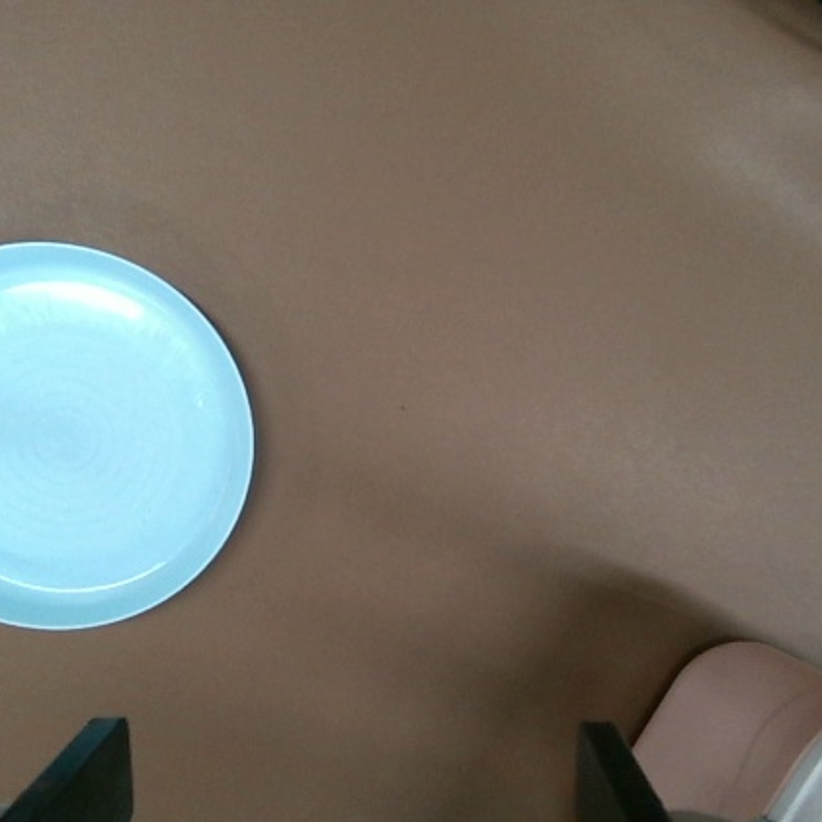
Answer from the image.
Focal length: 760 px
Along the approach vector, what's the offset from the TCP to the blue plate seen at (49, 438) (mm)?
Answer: Roughly 210 mm.
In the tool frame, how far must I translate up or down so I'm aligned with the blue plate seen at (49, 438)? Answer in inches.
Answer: It's 2.5 in up in the gripper's frame.
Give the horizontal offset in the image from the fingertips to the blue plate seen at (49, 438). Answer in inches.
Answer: Around 6.4 in left.
